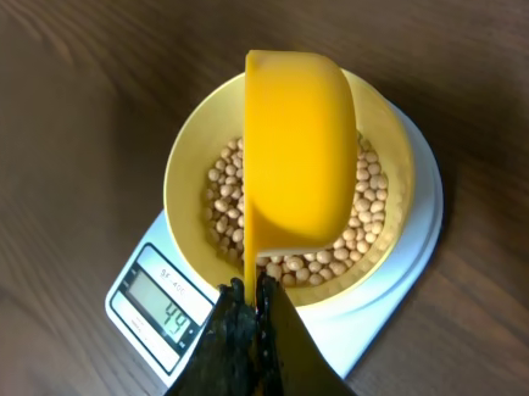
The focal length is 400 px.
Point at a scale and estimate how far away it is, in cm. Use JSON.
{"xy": [160, 301], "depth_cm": 26.0}
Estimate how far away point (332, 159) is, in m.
0.099
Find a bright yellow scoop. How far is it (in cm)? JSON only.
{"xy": [300, 118], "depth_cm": 10.0}
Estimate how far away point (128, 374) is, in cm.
27.5
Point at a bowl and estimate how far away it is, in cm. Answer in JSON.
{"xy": [213, 123], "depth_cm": 21.9}
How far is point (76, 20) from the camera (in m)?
0.403
